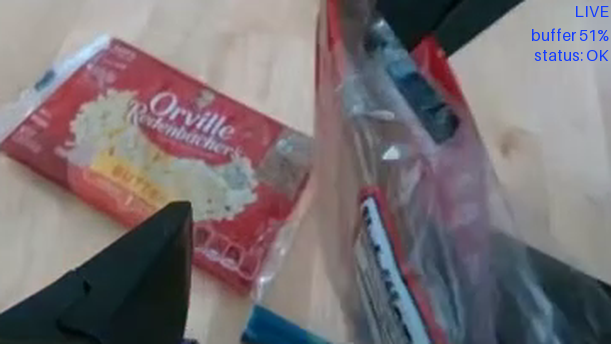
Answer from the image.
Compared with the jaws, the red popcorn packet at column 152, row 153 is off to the left.
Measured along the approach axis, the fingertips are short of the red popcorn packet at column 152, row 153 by 19cm.
